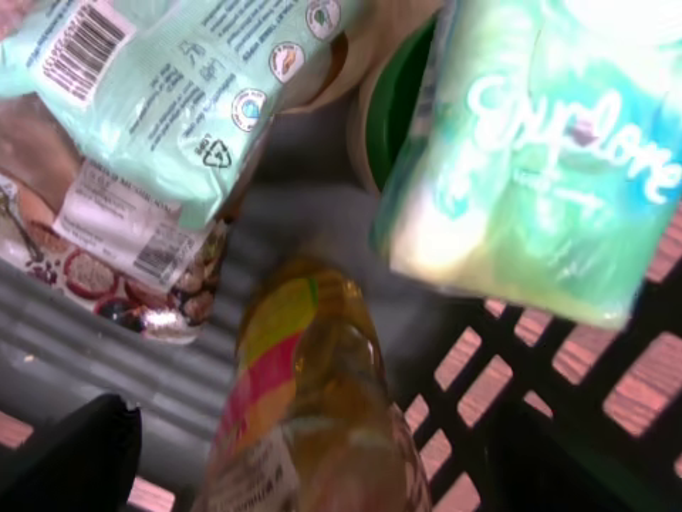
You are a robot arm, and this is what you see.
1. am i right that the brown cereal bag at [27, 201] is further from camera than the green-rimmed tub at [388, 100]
Yes.
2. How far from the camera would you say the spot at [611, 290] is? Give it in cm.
9.6
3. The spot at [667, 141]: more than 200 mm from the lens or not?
No.
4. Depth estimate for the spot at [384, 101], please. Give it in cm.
11.8
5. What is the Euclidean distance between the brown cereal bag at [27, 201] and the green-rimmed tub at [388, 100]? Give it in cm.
14.2
